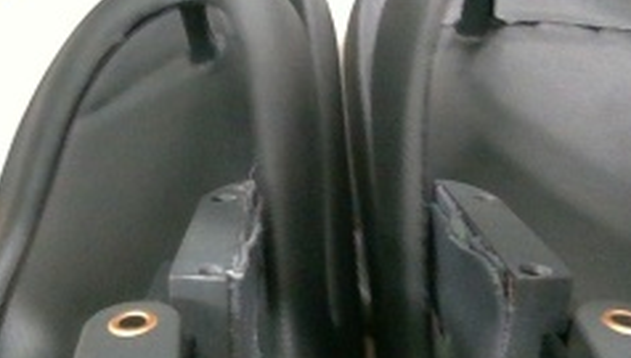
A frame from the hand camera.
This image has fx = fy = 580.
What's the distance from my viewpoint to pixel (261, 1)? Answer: 12.7 centimetres
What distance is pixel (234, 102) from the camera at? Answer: 18.7 centimetres
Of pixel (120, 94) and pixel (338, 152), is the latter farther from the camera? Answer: No
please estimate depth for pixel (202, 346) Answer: 7.3 centimetres
